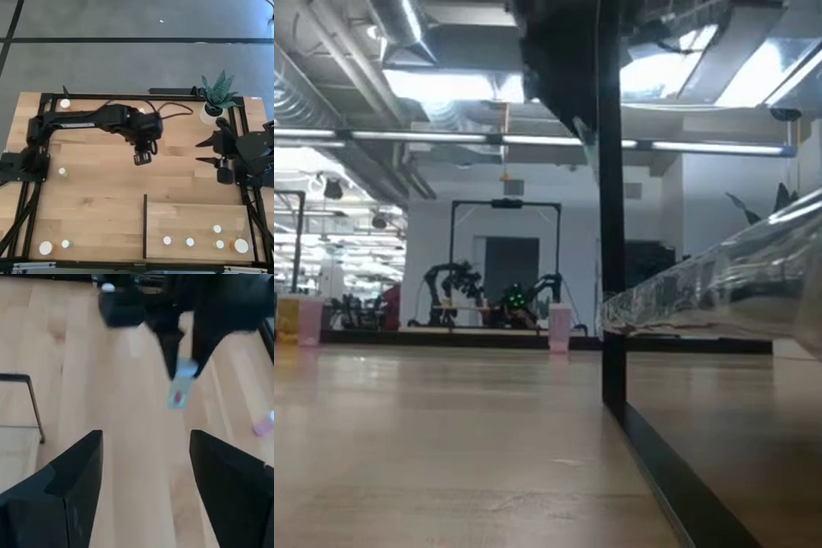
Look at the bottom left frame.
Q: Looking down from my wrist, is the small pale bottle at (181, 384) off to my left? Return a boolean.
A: false
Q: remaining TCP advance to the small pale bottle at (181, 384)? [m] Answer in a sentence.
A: The gripper's remaining advance to be level with the small pale bottle at (181, 384) is 0.205m.
